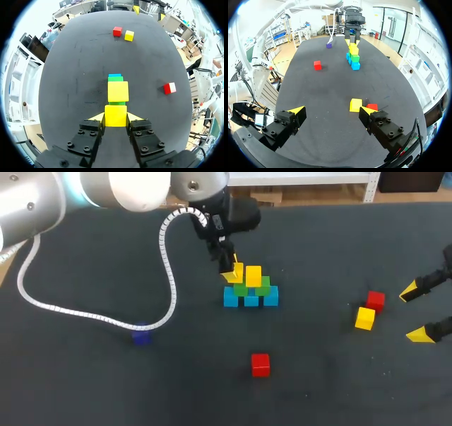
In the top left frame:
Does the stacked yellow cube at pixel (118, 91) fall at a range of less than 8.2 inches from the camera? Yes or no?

Yes

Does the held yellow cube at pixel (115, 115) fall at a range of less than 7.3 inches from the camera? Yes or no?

Yes

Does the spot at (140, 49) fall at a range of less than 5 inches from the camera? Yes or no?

No

